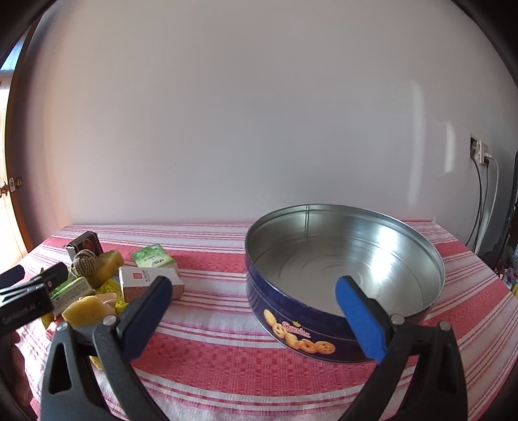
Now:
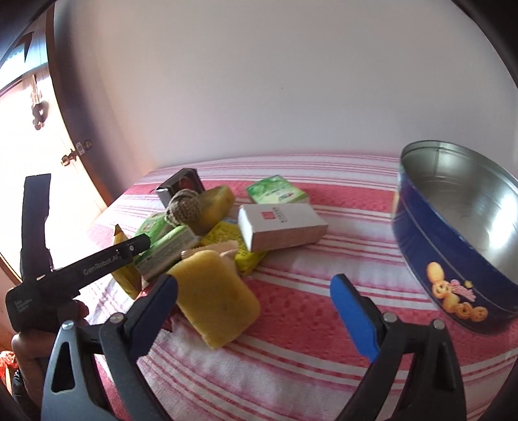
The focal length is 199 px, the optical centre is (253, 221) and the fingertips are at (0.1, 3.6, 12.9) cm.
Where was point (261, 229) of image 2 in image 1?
[130, 285]
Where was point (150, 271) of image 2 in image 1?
[58, 309]
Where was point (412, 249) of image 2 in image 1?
[257, 302]
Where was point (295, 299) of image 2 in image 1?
[157, 339]
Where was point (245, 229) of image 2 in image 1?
[121, 285]
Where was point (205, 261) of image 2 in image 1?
[89, 305]
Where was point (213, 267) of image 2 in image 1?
[95, 310]
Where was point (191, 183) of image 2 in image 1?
[92, 244]
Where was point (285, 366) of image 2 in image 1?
[149, 385]
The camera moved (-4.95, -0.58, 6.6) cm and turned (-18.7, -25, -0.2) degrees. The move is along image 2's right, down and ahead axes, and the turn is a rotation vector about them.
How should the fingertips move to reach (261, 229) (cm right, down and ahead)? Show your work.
In image 1: (130, 285)
Lens distortion: too large to triangulate
Estimated depth ≈ 16.1 cm
Right of the camera = (x − centre x) × depth / focal length = (261 − 253) × 16.1 / 199 = 0.6 cm
Down from the camera = (y − centre y) × depth / focal length = (229 − 221) × 16.1 / 199 = 0.6 cm
From the fingertips = (right, down, depth) − fingertips = (0.6, 0.6, 16.1) − (0.1, 3.6, 12.9) = (0.5, -3.0, 3.2) cm
Between the fingers? no
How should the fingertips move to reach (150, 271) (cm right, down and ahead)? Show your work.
In image 1: (58, 309)
Lens distortion: too large to triangulate
Estimated depth ≈ 17.9 cm
Right of the camera ≈ -10.5 cm
Down from the camera ≈ 5.2 cm
From the fingertips = (right, down, depth) − fingertips = (-10.5, 5.2, 17.9) − (0.1, 3.6, 12.9) = (-10.6, 1.6, 5.0) cm
Between the fingers? no
